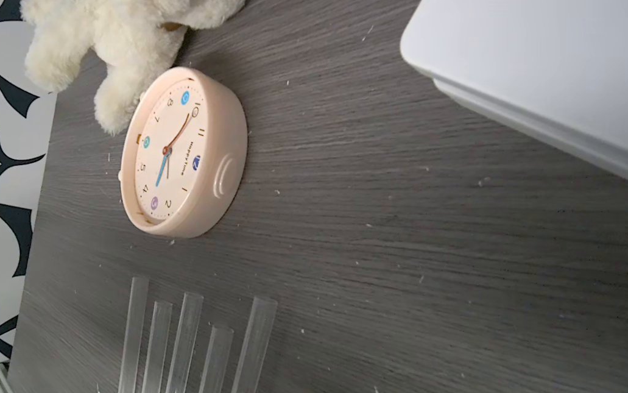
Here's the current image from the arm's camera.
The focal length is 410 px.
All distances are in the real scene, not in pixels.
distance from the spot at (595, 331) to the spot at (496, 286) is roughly 1.3 inches
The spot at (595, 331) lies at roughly 6.9 inches from the camera.
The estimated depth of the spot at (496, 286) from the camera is 7.7 inches.
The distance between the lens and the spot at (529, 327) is 7.3 inches.
